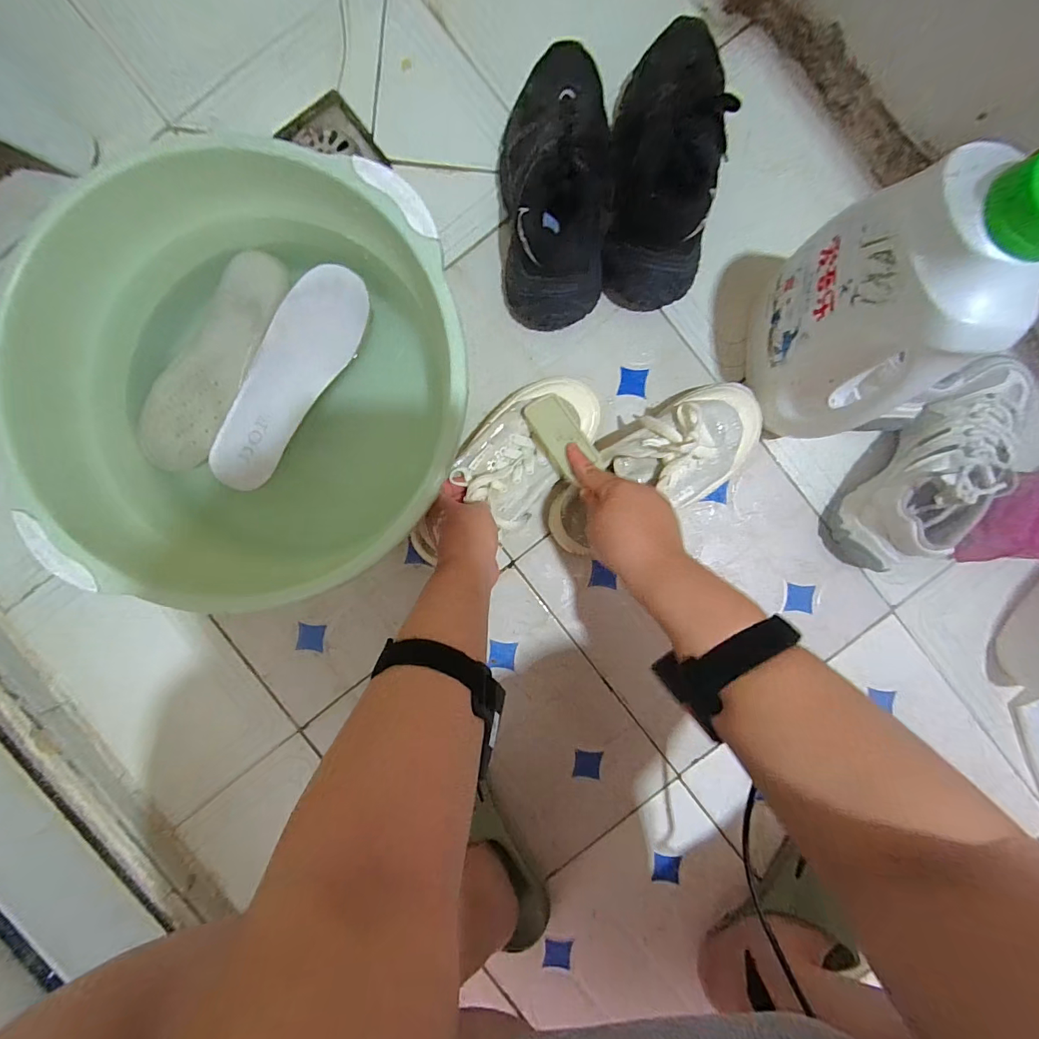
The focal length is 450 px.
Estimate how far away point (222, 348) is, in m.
0.419
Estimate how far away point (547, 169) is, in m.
0.392
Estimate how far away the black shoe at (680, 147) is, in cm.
43.8
